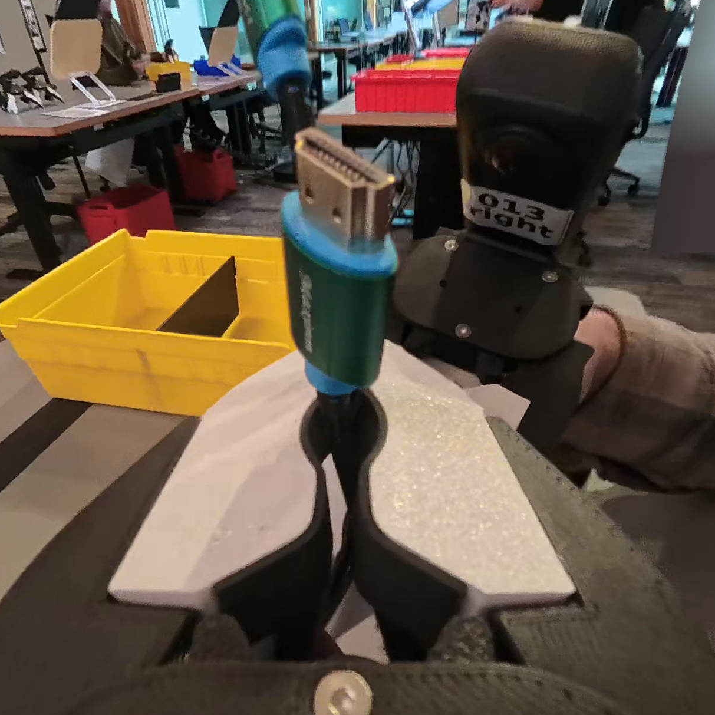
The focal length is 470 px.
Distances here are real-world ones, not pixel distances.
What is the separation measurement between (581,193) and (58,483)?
428 mm

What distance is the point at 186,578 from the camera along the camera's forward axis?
6.3 cm

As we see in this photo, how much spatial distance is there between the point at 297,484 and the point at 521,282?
0.14 meters

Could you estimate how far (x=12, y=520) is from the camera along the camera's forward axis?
35.8 cm

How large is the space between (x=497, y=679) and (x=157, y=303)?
0.63m

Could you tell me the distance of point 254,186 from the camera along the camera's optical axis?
3.71 meters

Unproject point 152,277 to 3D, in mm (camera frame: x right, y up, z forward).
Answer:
(-260, 99, 593)

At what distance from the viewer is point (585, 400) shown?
26.1cm

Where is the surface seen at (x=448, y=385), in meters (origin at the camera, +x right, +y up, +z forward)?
(0.019, -0.006, 0.103)

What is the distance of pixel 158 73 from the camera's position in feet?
9.51

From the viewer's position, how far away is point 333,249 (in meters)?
0.07

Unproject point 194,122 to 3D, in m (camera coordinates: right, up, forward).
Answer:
(-1.160, 1.638, 3.359)

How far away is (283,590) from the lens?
0.07 m

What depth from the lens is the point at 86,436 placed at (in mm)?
431

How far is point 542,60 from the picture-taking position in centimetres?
12.2
